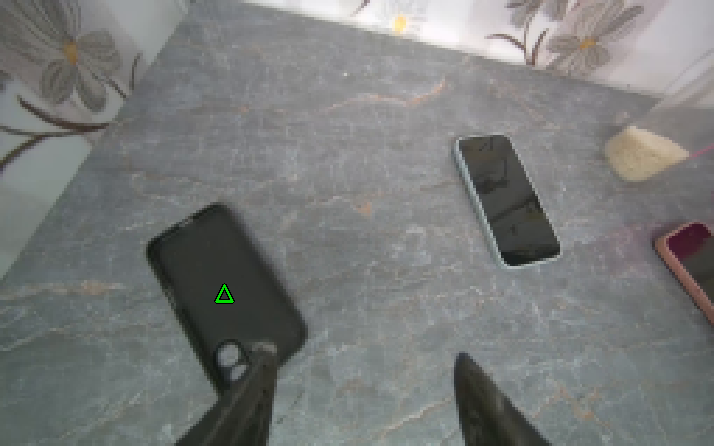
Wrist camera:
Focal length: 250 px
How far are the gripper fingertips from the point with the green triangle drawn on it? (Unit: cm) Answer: 17
